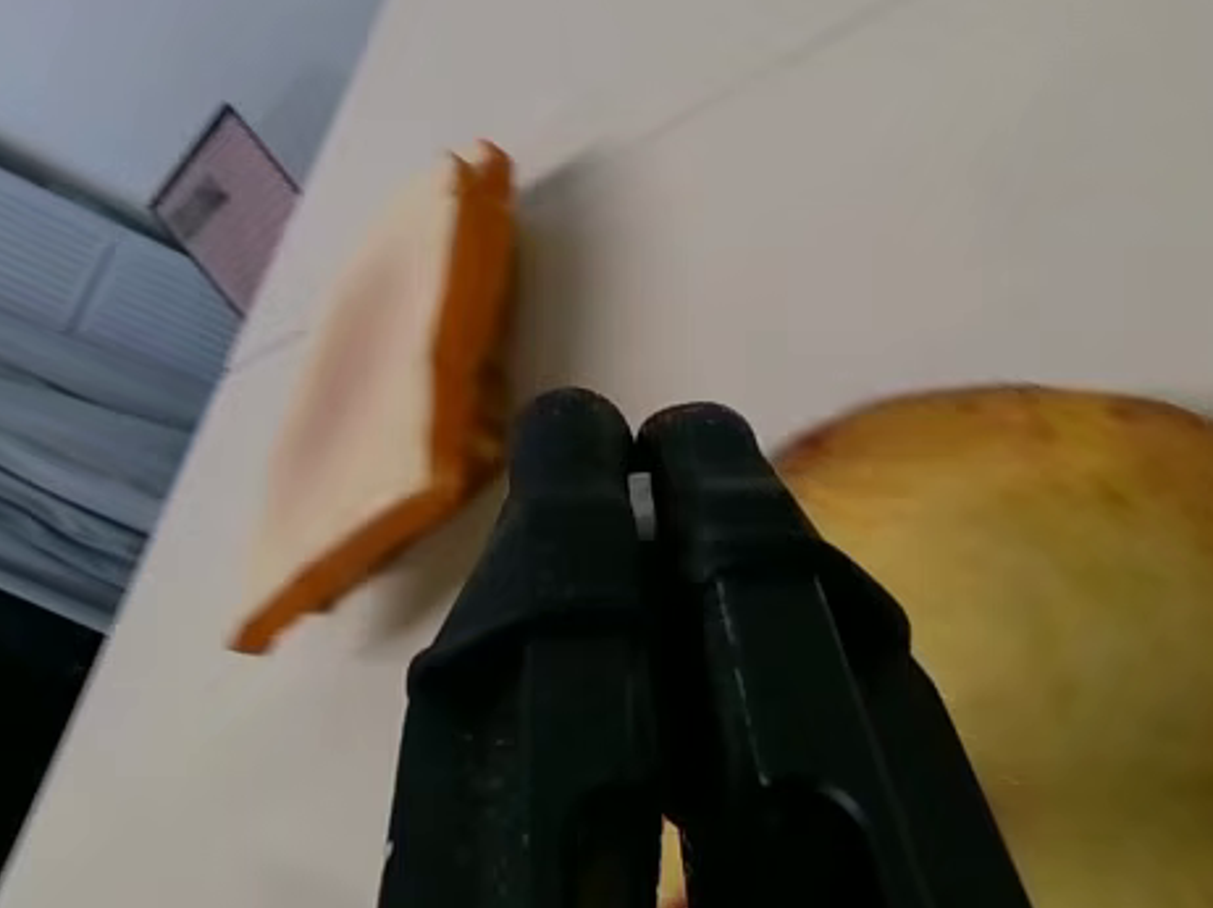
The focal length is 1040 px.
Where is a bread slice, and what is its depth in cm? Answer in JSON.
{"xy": [392, 436], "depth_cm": 24.4}
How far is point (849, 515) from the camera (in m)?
0.14
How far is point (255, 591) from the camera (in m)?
0.29
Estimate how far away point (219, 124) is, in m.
0.98
